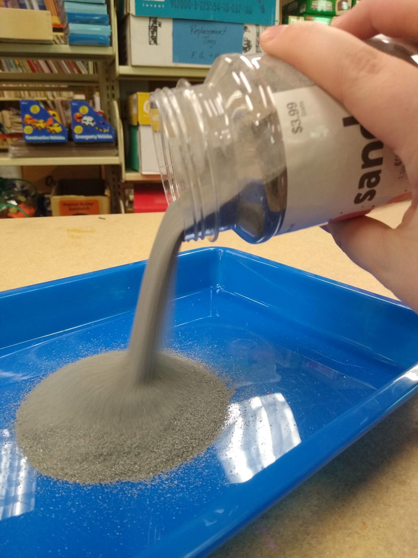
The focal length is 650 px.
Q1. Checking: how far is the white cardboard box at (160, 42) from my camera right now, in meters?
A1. It's about 1.945 m away.

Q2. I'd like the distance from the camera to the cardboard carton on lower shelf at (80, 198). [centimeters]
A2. It's about 211.8 cm away.

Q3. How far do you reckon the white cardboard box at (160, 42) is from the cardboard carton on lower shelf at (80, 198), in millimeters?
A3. Around 548 mm, point to point.

